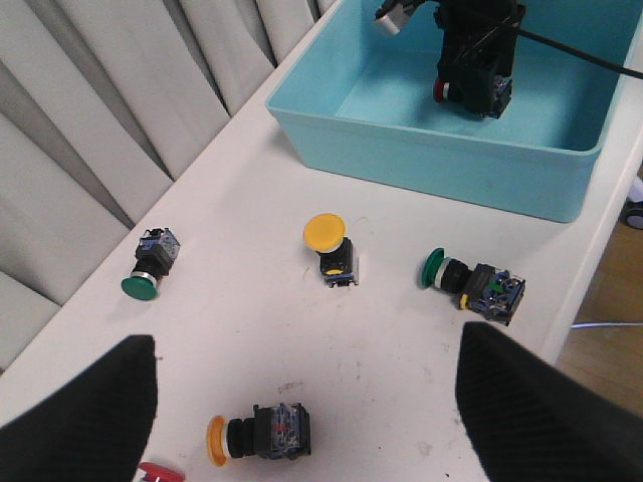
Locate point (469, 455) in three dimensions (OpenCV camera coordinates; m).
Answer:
(0.105, 0.168, 0.353)

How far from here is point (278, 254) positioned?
1.689 ft

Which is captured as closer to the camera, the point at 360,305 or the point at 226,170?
the point at 360,305

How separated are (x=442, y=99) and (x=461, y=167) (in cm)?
15.1

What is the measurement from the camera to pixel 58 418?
0.073 m

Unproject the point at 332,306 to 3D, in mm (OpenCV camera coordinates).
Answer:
(10, 82, 459)

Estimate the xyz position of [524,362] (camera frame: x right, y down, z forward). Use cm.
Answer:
(3.7, 2.6, 9.0)

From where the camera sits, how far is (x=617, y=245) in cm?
120.1

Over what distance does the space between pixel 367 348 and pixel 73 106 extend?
36.2 centimetres

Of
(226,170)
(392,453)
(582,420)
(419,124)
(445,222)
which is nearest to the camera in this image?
(582,420)

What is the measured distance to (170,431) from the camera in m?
0.433

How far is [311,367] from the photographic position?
0.430 metres

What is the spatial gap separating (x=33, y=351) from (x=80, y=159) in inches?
8.36

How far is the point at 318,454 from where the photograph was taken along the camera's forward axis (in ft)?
1.261

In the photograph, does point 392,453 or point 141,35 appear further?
point 141,35

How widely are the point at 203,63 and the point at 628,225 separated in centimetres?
112.0

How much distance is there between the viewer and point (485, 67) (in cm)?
47.0

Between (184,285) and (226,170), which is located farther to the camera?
(226,170)

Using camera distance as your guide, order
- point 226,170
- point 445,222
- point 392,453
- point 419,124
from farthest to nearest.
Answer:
1. point 226,170
2. point 419,124
3. point 445,222
4. point 392,453

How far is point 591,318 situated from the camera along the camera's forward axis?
3.666 feet

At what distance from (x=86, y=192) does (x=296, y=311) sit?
274 millimetres

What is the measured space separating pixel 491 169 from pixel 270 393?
269mm

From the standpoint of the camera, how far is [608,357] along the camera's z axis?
1.058m
